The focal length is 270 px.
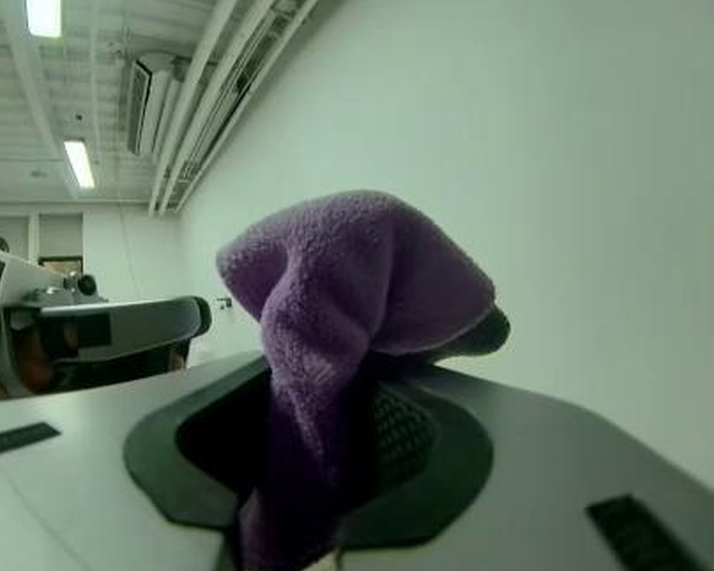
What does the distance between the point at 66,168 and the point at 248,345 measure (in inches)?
106.12

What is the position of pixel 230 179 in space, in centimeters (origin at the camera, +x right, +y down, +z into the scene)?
(-99.5, -81.9, 183.5)

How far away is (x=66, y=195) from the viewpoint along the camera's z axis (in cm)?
212.5

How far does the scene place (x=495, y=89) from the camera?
1.941ft

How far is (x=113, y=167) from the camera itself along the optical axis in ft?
6.836

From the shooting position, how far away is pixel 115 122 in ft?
4.805

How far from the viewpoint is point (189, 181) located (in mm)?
2494

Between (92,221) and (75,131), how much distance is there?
1.750 m

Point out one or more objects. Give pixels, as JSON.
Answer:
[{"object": "cloth", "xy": [347, 287]}]

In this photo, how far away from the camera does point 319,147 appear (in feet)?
3.629

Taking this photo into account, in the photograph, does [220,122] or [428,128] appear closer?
[428,128]

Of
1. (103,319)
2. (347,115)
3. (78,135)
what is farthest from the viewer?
(78,135)

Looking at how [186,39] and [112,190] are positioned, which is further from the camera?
[112,190]

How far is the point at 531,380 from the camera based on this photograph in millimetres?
706

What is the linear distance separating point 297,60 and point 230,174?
3.541 feet

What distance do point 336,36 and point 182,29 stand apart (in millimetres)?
1052

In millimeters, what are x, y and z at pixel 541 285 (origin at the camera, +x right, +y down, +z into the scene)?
(476, 18, 652)

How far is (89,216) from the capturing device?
2501mm
